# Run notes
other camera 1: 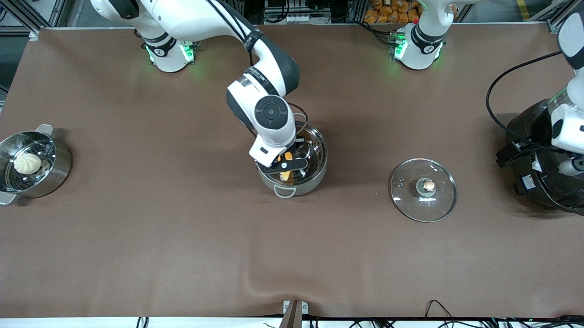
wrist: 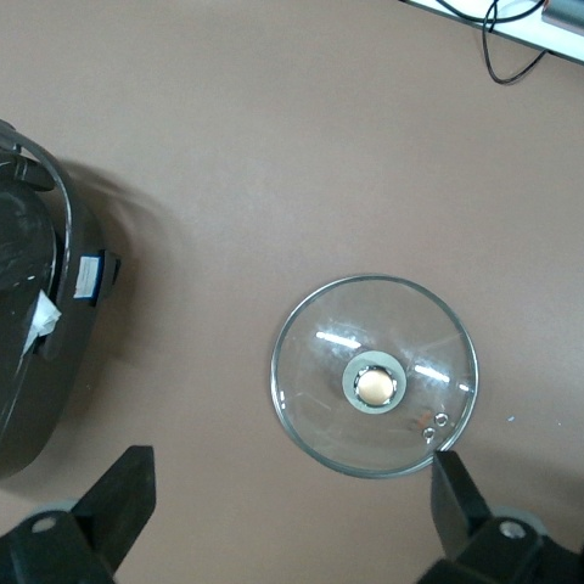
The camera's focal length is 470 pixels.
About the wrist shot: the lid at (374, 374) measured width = 24.2 cm
